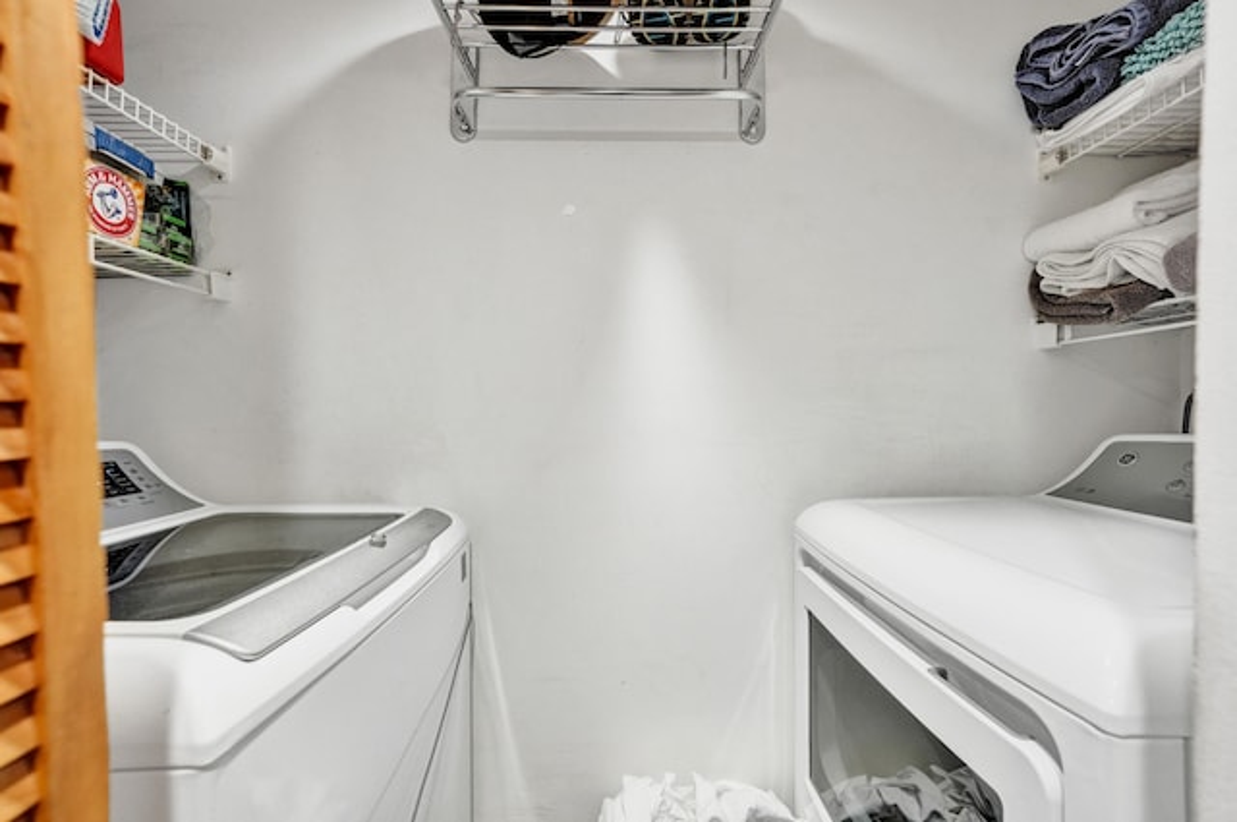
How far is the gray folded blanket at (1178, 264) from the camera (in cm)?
91.0
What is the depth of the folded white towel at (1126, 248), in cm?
105.3
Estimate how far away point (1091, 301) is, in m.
1.154
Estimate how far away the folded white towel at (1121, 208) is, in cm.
99.9
